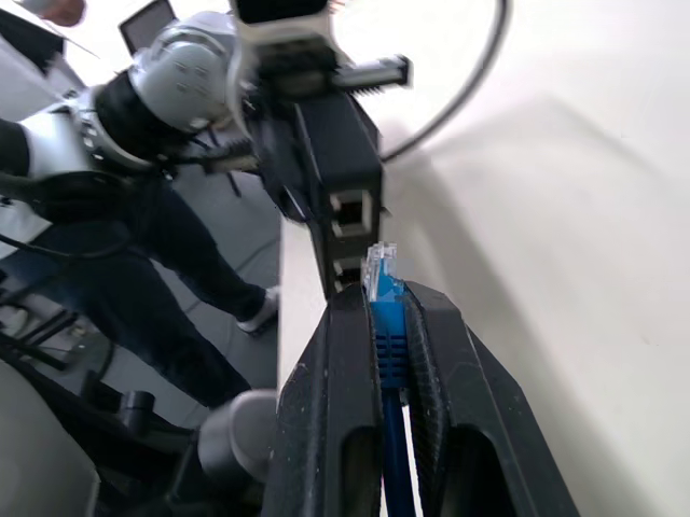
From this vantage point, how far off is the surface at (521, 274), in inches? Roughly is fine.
Depth: 8in.
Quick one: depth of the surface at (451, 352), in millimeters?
68mm from the camera.
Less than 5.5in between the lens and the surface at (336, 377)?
Yes
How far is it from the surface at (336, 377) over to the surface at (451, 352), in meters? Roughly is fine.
0.02m
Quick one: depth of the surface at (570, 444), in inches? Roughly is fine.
6in.
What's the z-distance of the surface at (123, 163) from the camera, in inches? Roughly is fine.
11in or so.
